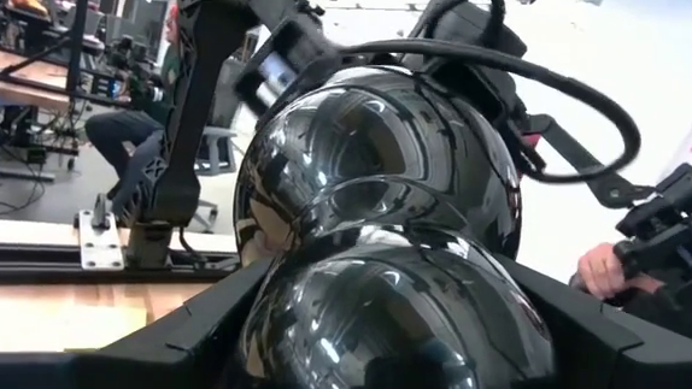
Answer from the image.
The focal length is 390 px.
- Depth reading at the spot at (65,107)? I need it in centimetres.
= 162.8
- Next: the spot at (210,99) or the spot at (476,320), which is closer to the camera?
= spot at (476,320)
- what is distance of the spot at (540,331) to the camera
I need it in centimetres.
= 6.8
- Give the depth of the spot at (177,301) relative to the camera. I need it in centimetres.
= 53.8
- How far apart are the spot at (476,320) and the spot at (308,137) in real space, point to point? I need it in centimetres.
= 6.7
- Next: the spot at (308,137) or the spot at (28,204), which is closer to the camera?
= spot at (308,137)
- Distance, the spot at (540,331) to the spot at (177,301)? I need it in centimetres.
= 55.5
